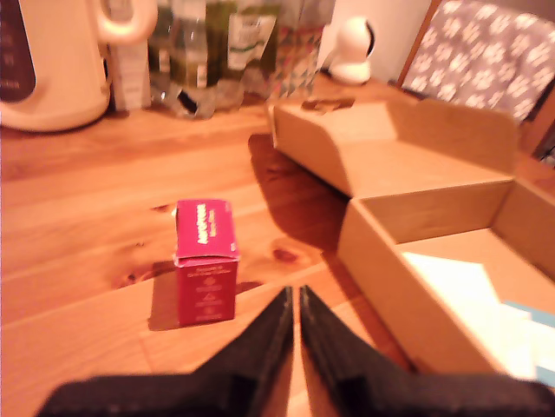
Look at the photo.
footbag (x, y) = not in view
estimated depth of the point at 496,354 (centimeters) = 32.1
depth at the point at 186,187 (centimeters) = 47.4
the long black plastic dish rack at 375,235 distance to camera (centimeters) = not in this picture
direct distance the cardboard box at 381,261–the point at 147,272 (centimeters) = 20.9
